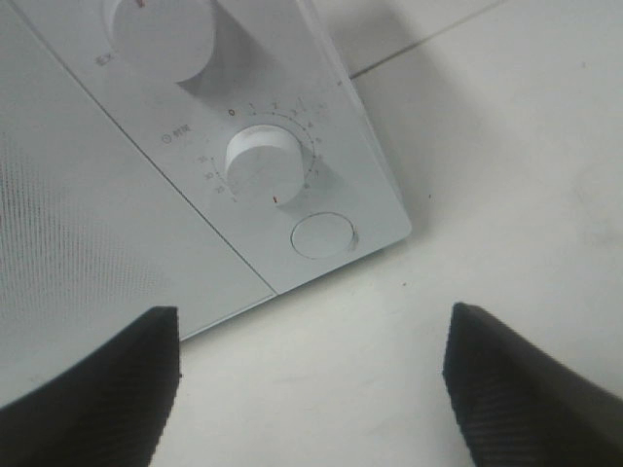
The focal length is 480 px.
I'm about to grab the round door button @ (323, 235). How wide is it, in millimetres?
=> 36 mm
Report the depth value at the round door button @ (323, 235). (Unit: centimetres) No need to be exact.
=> 27 cm
